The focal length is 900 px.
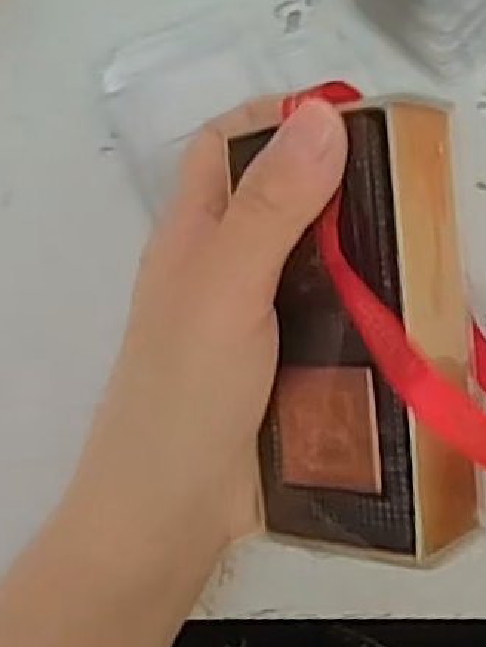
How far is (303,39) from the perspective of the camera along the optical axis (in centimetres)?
35.4

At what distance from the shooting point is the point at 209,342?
0.221 metres

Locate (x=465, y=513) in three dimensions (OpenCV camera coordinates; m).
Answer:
(0.061, 0.052, 0.242)

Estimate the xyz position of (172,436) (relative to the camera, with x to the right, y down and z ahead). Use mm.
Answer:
(-17, 28, 225)

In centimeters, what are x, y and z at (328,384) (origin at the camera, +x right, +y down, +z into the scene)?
(2.3, 1.6, 23.7)

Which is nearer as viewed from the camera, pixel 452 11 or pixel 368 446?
pixel 368 446

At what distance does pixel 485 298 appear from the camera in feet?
1.112

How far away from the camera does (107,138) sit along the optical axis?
0.357 metres

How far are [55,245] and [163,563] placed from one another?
0.155m

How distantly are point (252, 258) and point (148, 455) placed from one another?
2.17 inches

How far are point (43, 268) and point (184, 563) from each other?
14.9 cm

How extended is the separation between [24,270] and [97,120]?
0.064m

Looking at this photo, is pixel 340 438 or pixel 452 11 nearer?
pixel 340 438

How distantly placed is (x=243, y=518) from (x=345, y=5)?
0.211 m

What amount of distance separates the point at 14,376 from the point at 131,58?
130mm

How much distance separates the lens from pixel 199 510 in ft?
0.790

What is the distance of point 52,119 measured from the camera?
35.6 centimetres

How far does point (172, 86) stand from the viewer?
0.350 m

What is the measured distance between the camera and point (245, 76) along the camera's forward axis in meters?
0.351

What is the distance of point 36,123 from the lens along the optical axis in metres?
0.356
